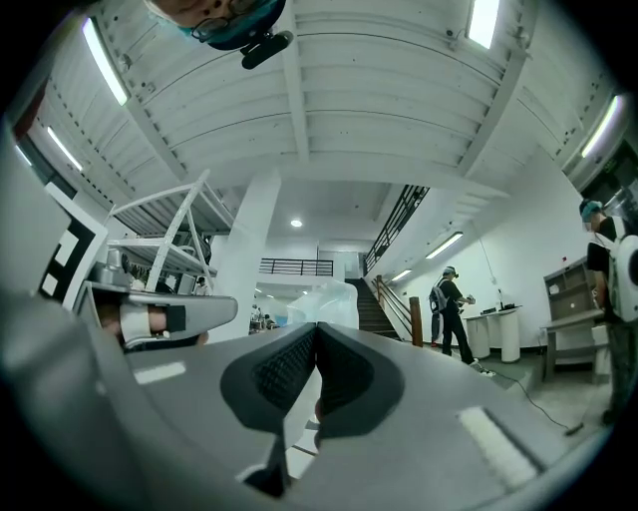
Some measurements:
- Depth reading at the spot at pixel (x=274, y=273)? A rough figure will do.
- 7.2 meters
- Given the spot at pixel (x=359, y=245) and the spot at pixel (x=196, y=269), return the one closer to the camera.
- the spot at pixel (x=196, y=269)
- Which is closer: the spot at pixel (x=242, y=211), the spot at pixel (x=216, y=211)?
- the spot at pixel (x=216, y=211)
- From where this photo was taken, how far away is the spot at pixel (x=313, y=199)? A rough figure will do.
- 6.0 meters
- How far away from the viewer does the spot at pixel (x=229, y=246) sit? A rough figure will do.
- 1.1 meters
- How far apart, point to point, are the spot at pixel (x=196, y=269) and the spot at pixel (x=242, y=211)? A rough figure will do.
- 0.7 meters
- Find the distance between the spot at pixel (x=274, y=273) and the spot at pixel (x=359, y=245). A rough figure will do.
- 4.4 meters
